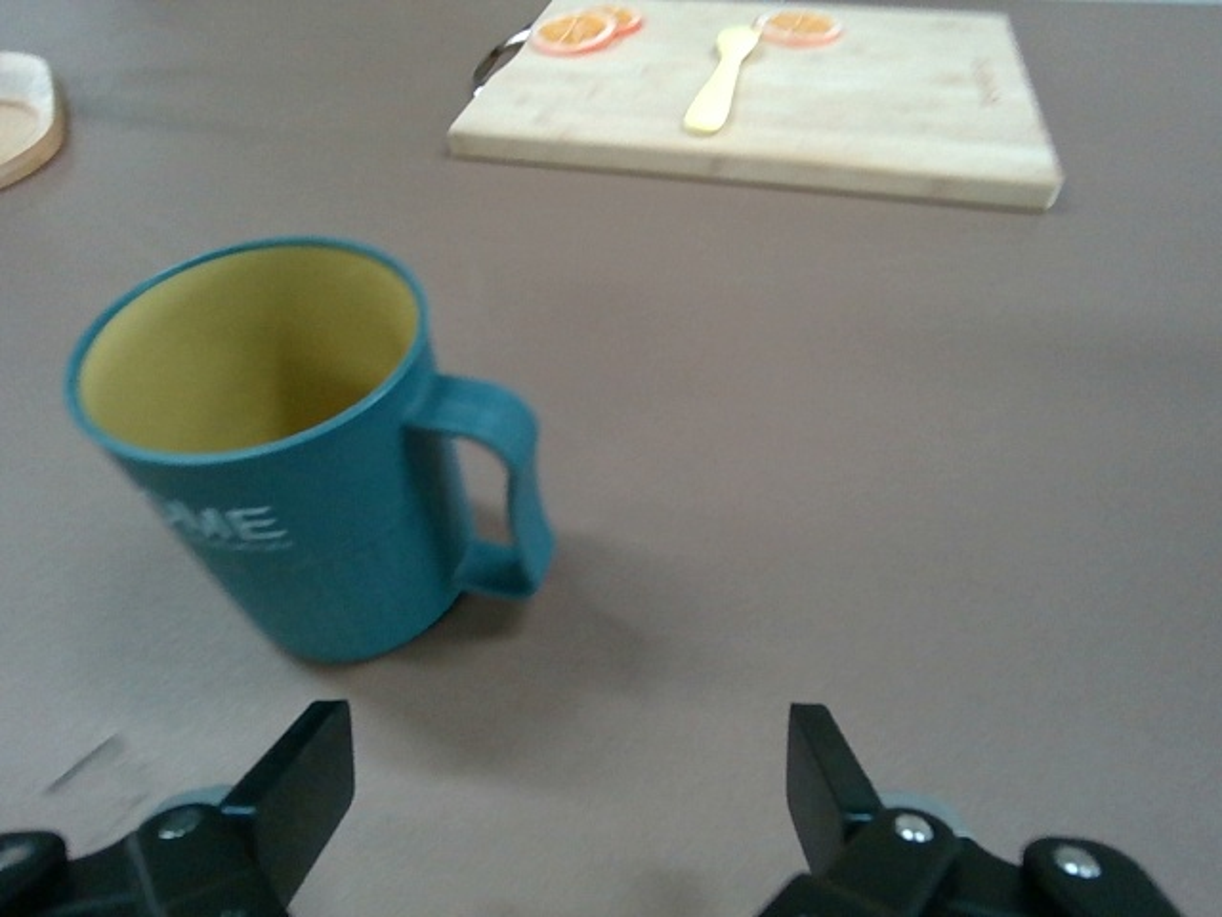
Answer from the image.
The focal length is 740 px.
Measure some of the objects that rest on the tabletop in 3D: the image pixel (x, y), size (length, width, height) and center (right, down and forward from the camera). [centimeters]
blue mug: [283, 407]; [9.8, 8.1, 9.6]; [-7.5, 0.0, 21.4] cm

